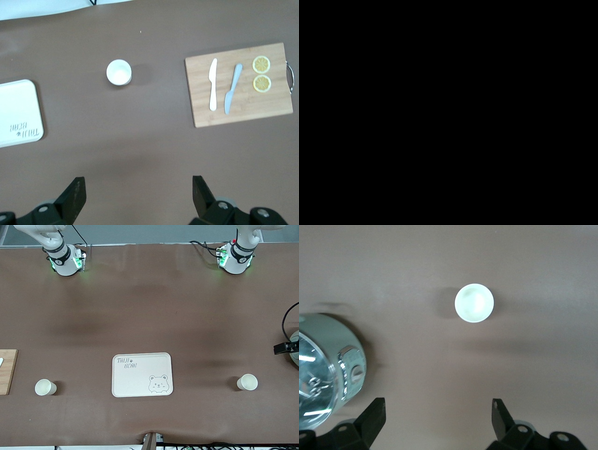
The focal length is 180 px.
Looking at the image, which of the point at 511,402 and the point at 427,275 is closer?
the point at 427,275

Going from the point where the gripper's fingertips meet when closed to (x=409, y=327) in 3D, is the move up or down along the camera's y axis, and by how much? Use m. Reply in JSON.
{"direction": "up", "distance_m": 0.093}

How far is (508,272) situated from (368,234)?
1.106ft

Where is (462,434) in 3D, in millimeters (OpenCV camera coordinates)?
(36, 275, 524)

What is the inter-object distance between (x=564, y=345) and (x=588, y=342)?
6.0 centimetres

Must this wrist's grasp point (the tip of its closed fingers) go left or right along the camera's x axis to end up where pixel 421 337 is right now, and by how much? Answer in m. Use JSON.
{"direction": "left", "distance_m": 0.064}

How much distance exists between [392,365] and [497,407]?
1.315 feet

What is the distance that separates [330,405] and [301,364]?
0.129 metres

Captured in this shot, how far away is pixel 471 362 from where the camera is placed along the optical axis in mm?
475

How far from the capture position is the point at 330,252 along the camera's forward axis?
1.403 feet

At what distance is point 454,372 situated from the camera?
1.585ft

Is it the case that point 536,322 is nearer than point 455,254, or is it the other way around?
point 455,254

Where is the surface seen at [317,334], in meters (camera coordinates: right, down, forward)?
(-0.264, -0.010, 0.359)

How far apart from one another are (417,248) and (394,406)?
0.420 metres

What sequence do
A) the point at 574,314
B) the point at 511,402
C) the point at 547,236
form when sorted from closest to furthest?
1. the point at 547,236
2. the point at 574,314
3. the point at 511,402

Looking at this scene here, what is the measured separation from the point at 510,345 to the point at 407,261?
1.068ft

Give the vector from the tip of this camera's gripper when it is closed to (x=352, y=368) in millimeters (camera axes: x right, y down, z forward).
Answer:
(-203, 1, 230)

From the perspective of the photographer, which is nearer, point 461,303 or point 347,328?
point 461,303

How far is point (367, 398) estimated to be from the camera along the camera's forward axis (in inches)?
20.10

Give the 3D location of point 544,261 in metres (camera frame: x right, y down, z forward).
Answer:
(0.218, -0.181, 0.416)

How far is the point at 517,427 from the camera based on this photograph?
0.346 feet

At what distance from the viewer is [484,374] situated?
0.481 meters

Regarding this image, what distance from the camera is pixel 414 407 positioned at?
20.11 inches

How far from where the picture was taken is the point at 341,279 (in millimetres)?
440

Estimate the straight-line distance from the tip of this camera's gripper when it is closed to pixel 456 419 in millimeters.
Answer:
387

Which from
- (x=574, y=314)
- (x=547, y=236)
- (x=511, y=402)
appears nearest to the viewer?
(x=547, y=236)

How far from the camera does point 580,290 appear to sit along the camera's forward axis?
0.427 metres
